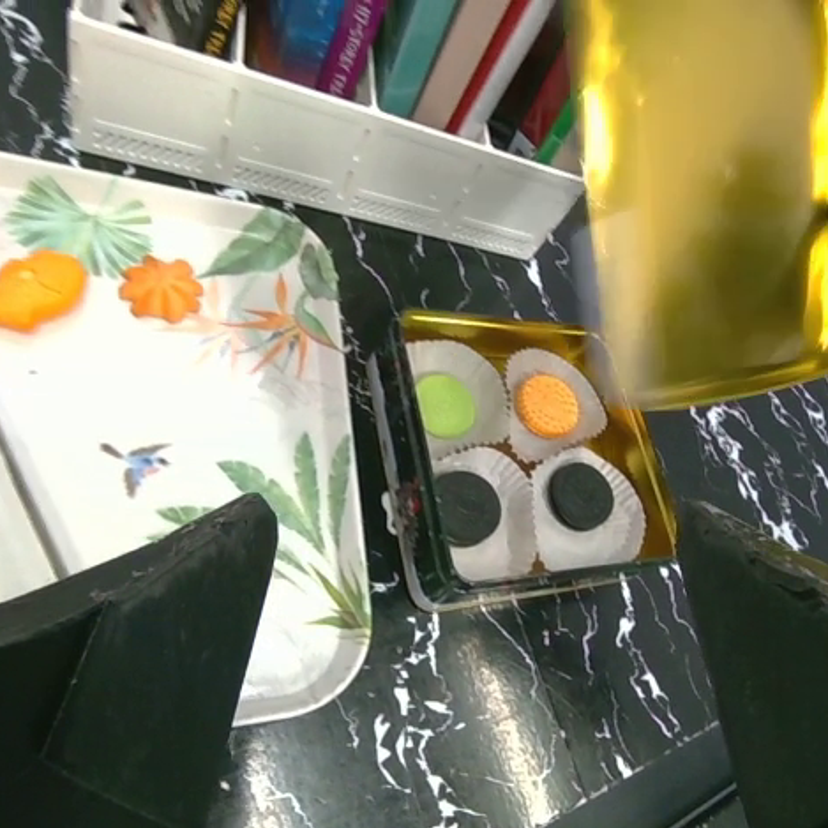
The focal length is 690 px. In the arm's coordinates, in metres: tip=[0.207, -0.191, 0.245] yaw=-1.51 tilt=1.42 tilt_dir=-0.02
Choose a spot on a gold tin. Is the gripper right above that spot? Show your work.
Gold tin: pixel (730, 110)
Spot straight below the gripper: (261, 689)
Offset right in the picture ≈ 0.109 m
Offset up in the picture ≈ 0.204 m
Picture right, in the arm's axes = (cos(yaw), sin(yaw)) = (cos(-1.51), sin(-1.51)) = (0.061, -0.998)
Picture up, in the arm's axes = (-sin(yaw), cos(yaw)) = (0.998, 0.061)
Move = offset right * picture right + offset up * picture up = 0.109 * (0.061, -0.998) + 0.204 * (0.998, 0.061) = (0.210, -0.096) m
Target = tip + move = (0.207, -0.191) + (0.210, -0.096) = (0.417, -0.287) m
Distance to move = sqrt(0.210^2 + (-0.096)^2) = 0.231 m
Lined up (within 0.02 m)? 0.231 >= 0.02, so no
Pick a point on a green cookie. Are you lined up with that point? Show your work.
Green cookie: pixel (447, 410)
Spot straight below the gripper: (261, 689)
Offset right in the picture ≈ 0.085 m
Offset up in the picture ≈ 0.177 m
Picture right, in the arm's axes = (cos(yaw), sin(yaw)) = (cos(-1.51), sin(-1.51)) = (0.061, -0.998)
Picture up, in the arm's axes = (-sin(yaw), cos(yaw)) = (0.998, 0.061)
Move = offset right * picture right + offset up * picture up = 0.085 * (0.061, -0.998) + 0.177 * (0.998, 0.061) = (0.182, -0.074) m
Target = tip + move = (0.207, -0.191) + (0.182, -0.074) = (0.389, -0.265) m
Distance to move = sqrt(0.182^2 + (-0.074)^2) = 0.196 m
Lined up (within 0.02 m)? 0.196 >= 0.02, so no
